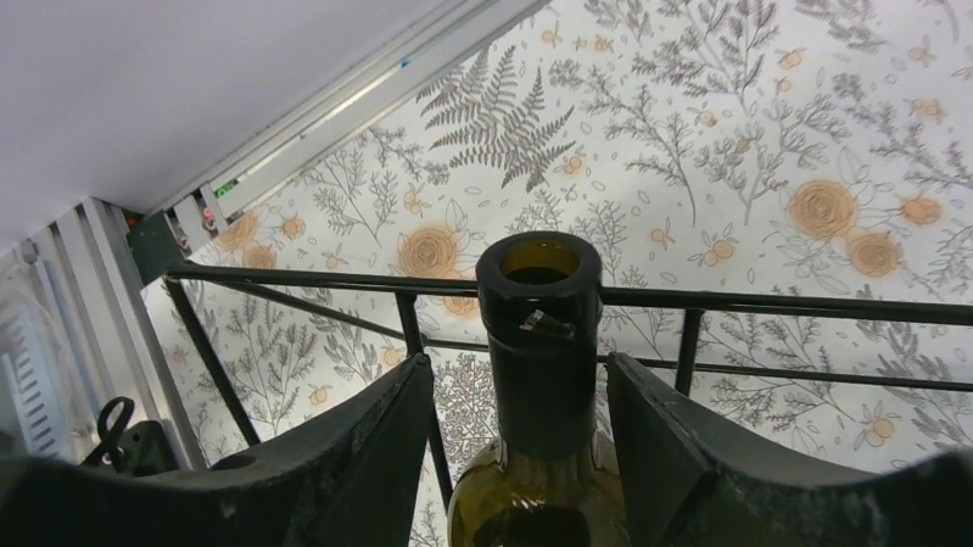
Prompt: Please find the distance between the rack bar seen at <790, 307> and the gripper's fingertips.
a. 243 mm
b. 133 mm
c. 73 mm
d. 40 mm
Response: c. 73 mm

